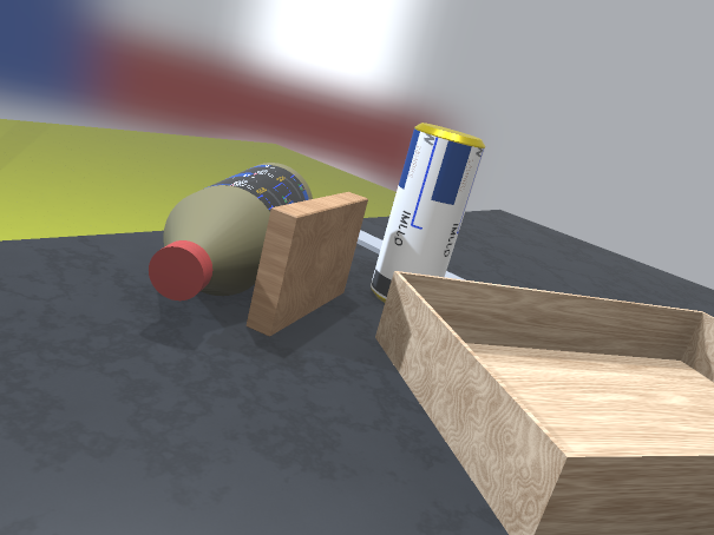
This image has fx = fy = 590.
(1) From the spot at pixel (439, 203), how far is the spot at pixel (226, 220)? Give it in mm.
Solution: 150
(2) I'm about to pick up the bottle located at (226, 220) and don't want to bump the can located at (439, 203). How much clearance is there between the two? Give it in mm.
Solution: 65
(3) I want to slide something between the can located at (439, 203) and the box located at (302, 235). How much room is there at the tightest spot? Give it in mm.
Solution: 24
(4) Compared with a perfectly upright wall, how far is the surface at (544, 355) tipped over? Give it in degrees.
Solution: 89
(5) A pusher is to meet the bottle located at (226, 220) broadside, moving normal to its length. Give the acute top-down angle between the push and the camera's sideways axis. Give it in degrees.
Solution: 2
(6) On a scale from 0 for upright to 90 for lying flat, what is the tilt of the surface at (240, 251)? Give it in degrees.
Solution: 18
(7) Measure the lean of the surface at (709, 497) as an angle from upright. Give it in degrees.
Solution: 0
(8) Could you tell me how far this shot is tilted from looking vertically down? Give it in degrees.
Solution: 72
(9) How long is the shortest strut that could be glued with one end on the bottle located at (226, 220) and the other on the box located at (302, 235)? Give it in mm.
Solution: 9
